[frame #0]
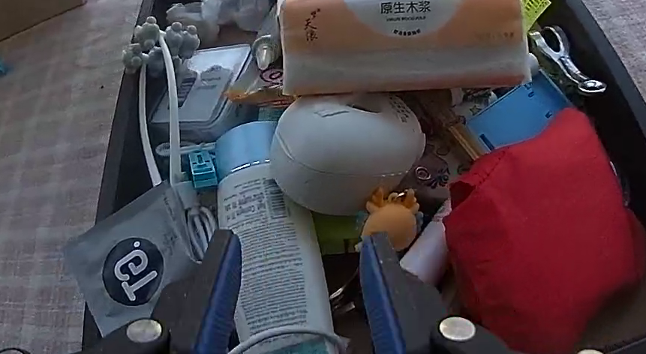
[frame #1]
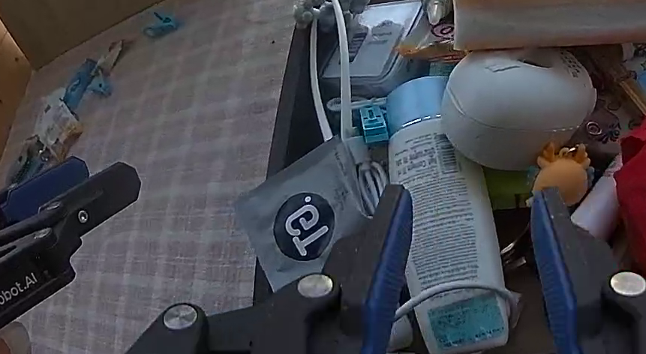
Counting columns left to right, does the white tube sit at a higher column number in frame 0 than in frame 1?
no
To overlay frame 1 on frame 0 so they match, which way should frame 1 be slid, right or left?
left
